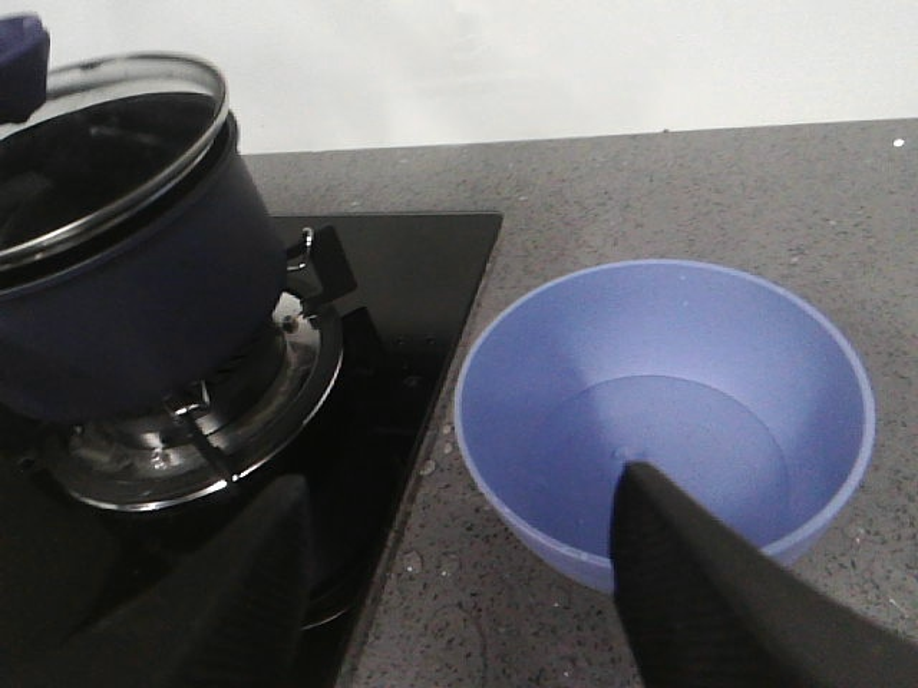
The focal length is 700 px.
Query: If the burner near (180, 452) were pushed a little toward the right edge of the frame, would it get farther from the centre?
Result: no
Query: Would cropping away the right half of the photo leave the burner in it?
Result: yes
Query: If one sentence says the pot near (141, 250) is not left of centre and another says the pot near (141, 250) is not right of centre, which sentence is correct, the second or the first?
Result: the second
